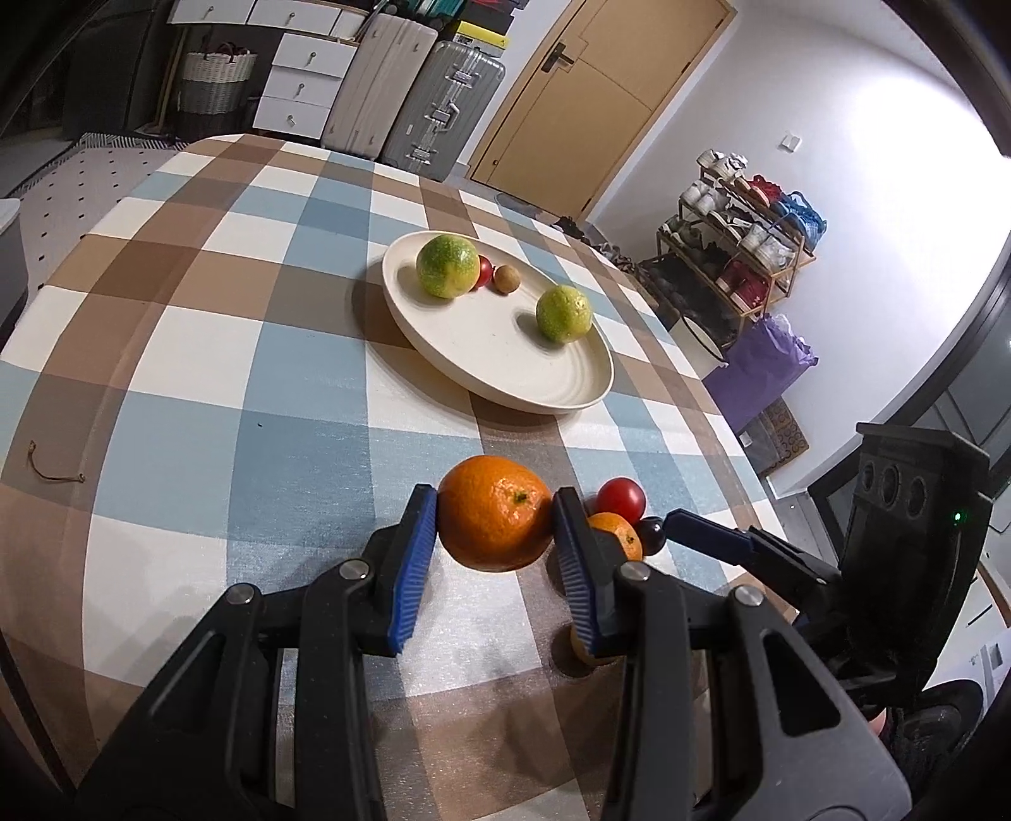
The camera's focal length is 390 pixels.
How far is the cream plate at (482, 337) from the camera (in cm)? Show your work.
Physical size ~ 19.5 cm
Edges: (386, 252), (603, 396)
Size in pixels = sqrt((603 - 386)**2 + (396 - 252)**2) = 260 px
Depth = focal length * physical size / size in pixels = 390 * 19.5 / 260 = 29.2 cm
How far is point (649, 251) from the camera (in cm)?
224.8
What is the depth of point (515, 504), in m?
0.116
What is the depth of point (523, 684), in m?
0.137
